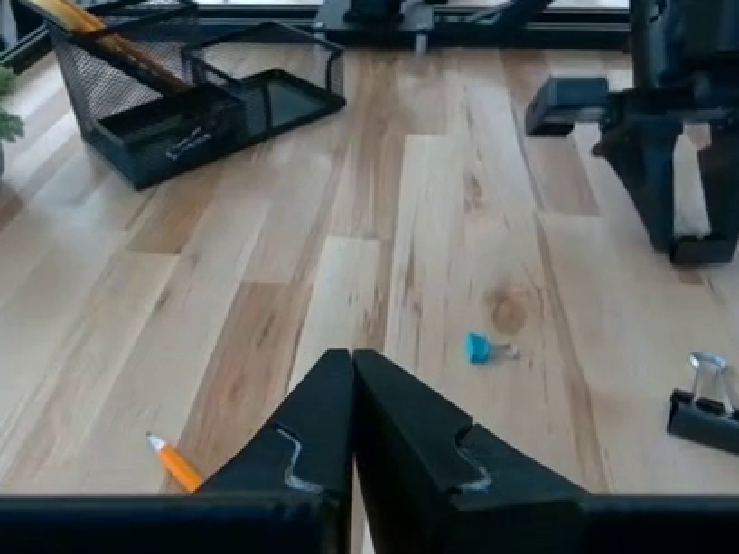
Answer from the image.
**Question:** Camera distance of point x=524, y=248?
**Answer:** 37.5 cm or so.

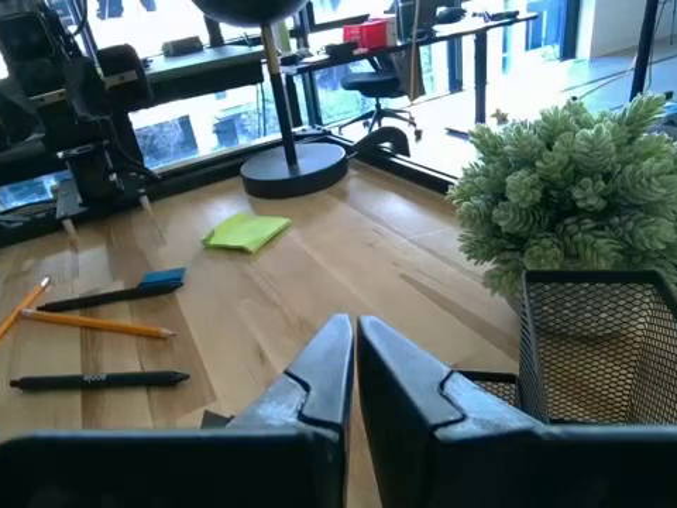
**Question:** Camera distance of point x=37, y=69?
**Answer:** 43.5 cm or so.

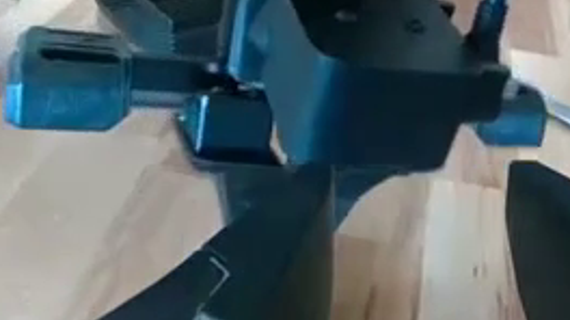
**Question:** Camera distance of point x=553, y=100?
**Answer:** 39.8 cm or so.

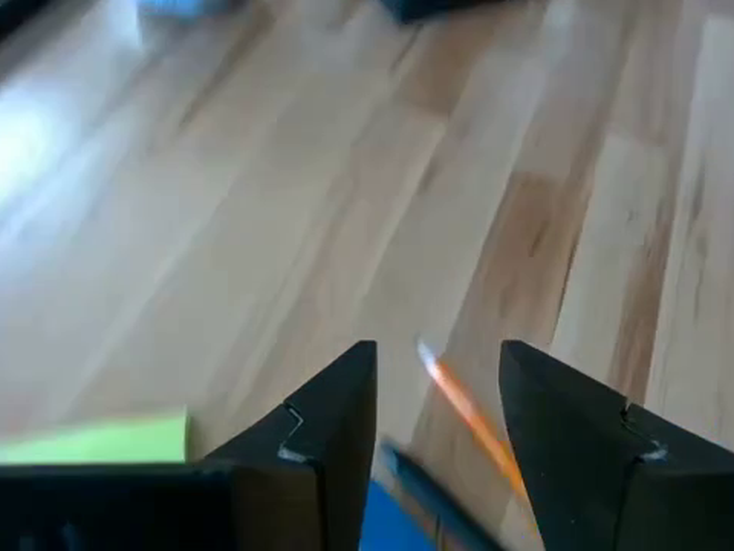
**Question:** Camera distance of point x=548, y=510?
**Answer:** 7.9 cm or so.

